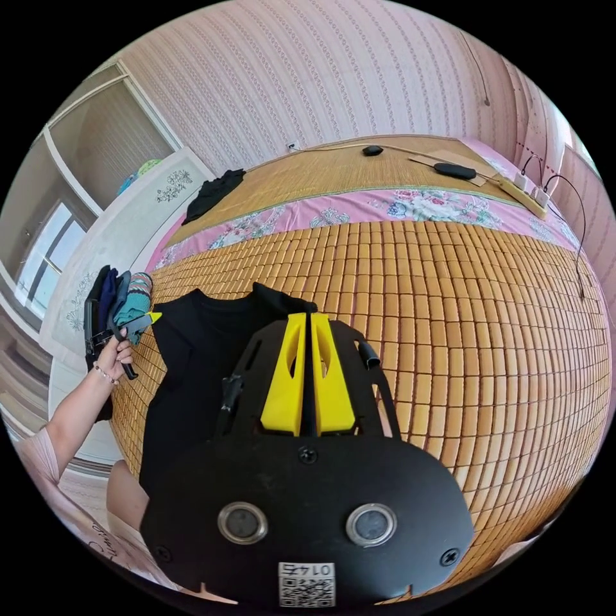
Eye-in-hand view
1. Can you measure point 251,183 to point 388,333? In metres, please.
1.194 m
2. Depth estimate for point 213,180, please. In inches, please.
45.1 in
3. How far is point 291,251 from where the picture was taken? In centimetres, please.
42.7 cm
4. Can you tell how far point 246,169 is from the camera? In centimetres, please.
124.8 cm
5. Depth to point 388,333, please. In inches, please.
10.2 in
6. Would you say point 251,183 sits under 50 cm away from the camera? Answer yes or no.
No
